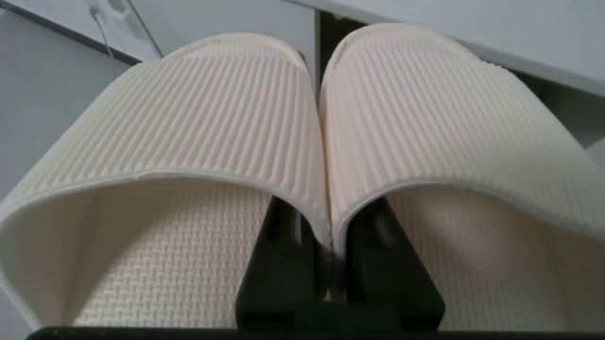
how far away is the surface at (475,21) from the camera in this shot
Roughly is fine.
Roughly 0.30 m.
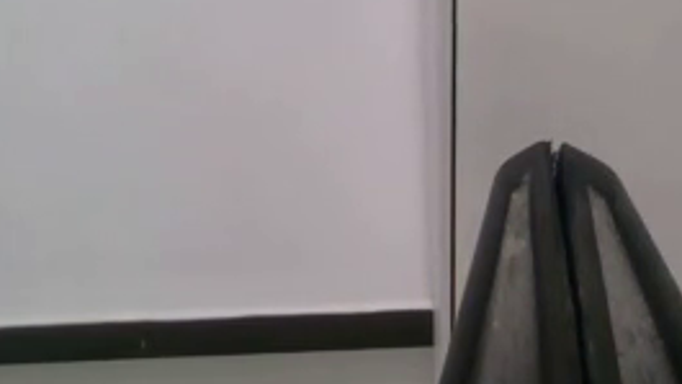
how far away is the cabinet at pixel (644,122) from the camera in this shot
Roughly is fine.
Roughly 0.67 m.
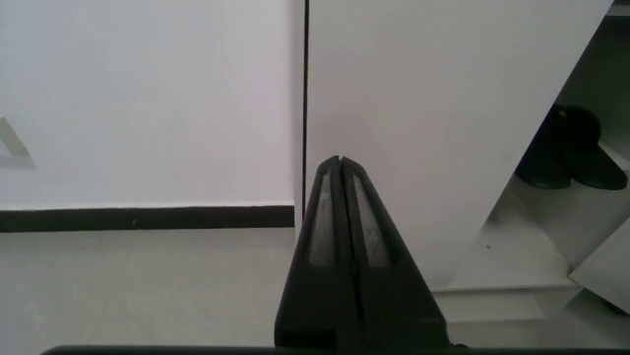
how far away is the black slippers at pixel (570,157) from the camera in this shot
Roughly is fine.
Roughly 0.51 m.
